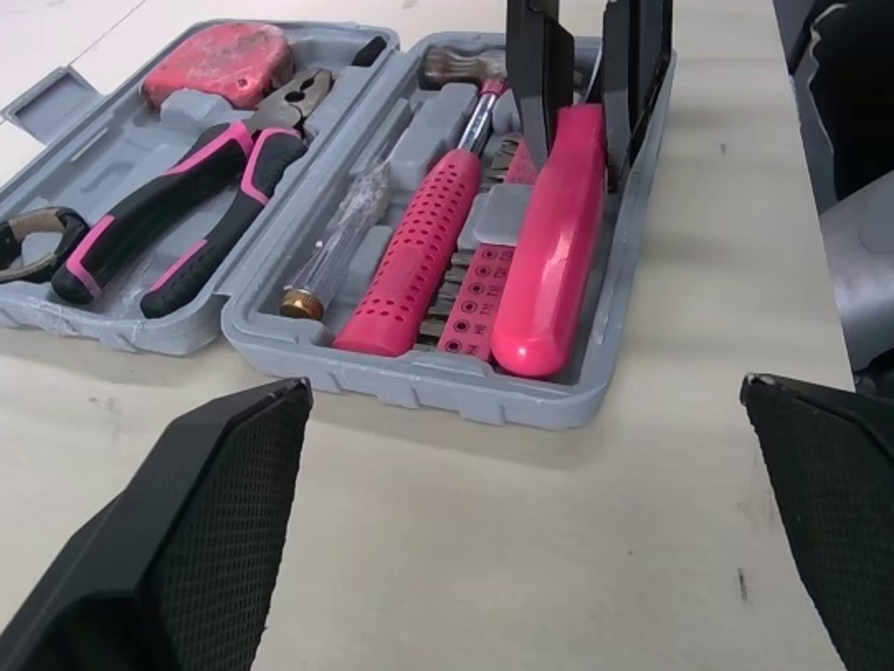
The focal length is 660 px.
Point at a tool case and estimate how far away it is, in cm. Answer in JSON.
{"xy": [432, 390], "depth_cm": 17.4}
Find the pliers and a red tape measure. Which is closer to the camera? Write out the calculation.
Pliers: at (147, 222), depth ≈ 23.1 cm
Red tape measure: at (217, 66), depth ≈ 29.2 cm
Comparison: 23.1 < 29.2
Answer: pliers
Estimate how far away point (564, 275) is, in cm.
17.7
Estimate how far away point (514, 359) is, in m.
0.170
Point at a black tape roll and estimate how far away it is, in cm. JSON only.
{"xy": [10, 245], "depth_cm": 23.9}
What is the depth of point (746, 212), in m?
0.234
